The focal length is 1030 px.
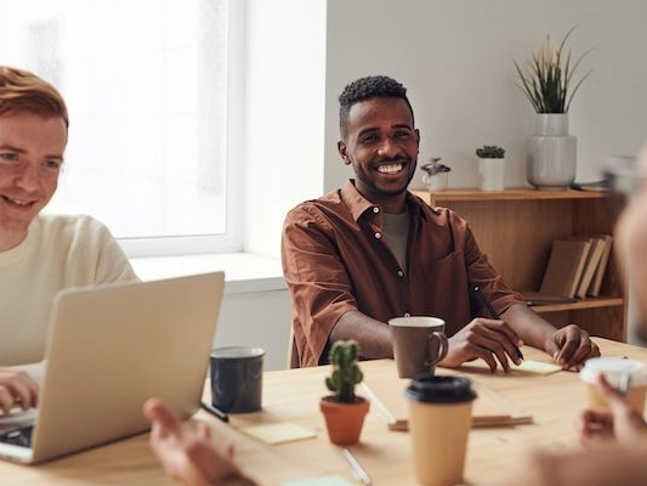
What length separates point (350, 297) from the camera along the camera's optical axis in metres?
2.51

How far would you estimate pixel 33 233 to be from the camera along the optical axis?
211cm

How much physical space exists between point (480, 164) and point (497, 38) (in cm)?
52

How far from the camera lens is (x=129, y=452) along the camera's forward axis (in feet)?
4.94

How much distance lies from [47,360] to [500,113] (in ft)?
9.61

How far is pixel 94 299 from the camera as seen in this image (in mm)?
1410

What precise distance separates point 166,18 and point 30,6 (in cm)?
51

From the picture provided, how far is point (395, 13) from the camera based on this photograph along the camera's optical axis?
3698 millimetres

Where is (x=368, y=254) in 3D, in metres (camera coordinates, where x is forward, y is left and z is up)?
(2.71, -0.12, -0.03)

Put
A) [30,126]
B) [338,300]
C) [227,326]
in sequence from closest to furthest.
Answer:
[30,126]
[338,300]
[227,326]

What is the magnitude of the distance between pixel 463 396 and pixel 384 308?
51.5 inches

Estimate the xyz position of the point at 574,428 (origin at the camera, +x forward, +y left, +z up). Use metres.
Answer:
(1.63, -0.40, -0.29)

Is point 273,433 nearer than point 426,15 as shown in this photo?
Yes

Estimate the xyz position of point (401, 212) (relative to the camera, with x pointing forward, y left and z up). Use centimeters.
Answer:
(287, -22, 9)

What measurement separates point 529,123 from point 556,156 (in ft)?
0.84

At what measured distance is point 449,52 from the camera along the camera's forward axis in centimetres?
385

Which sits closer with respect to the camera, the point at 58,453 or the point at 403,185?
the point at 58,453

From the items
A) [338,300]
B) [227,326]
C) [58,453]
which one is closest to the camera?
[58,453]

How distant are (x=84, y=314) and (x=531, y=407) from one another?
31.3 inches

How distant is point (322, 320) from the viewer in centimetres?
244

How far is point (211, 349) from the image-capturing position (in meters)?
1.71

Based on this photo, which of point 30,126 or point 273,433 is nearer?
point 273,433

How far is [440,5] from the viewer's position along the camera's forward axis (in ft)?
12.5
